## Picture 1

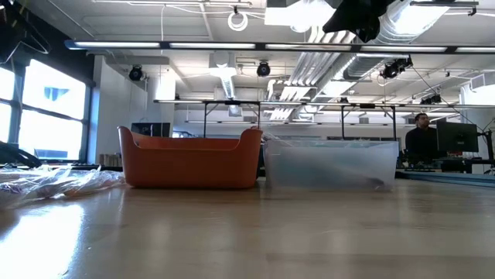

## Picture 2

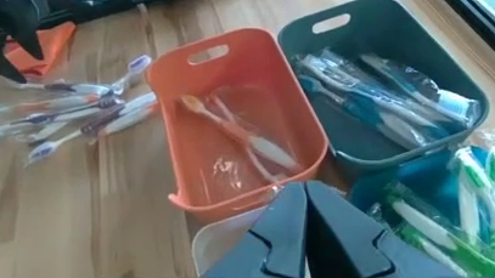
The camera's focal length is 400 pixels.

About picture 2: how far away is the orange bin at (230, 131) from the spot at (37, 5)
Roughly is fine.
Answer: Approx. 26 cm.
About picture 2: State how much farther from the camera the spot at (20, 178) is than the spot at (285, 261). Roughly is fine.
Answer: Approx. 42 cm.
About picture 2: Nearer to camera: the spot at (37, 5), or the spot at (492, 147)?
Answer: The spot at (492, 147).
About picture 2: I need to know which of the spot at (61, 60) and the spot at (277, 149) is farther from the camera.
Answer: The spot at (61, 60).
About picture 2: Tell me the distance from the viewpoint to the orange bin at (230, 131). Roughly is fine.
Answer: Approx. 44 cm.
